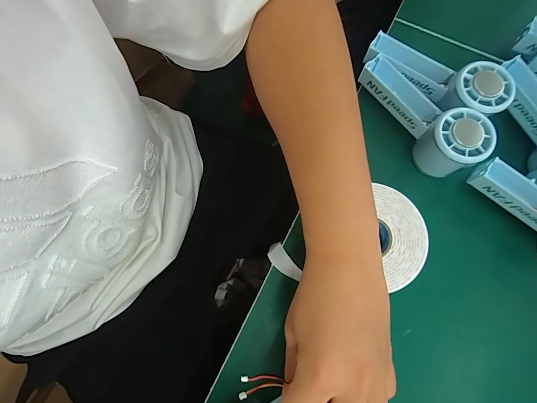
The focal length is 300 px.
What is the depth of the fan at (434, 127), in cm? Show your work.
Edge pixels: (358, 79), (489, 156)
True size ≈ 16.1 cm
Size in the image = √((489 - 358)² + (156 - 79)²) = 152 px
Distance from the camera = focal length · true size / size in the image = 300 · 16.1 / 152 = 31.8 cm
